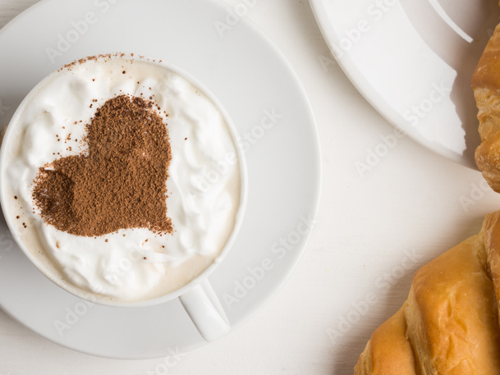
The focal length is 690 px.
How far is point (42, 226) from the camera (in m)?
0.247
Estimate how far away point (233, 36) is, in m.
0.297
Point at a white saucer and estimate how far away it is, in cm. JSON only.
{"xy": [188, 50], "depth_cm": 29.8}
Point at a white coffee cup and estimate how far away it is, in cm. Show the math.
Location: (193, 189)
Opposite edges: (52, 73), (227, 329)
Size in pixels = √((227 − 52)² + (329 − 73)²) = 310 px
Actual size ≈ 11.4 cm
Distance = focal length × actual size ÷ size in pixels = 690 × 11.4 ÷ 310 = 25.4 cm
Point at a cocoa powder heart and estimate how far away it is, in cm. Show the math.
Location: (110, 174)
Opposite edges: (61, 228), (161, 118)
Size in pixels = √((161 − 61)² + (228 − 118)²) = 149 px
Actual size ≈ 5.3 cm
Distance = focal length × actual size ÷ size in pixels = 690 × 5.3 ÷ 149 = 24.5 cm
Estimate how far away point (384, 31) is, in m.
0.311
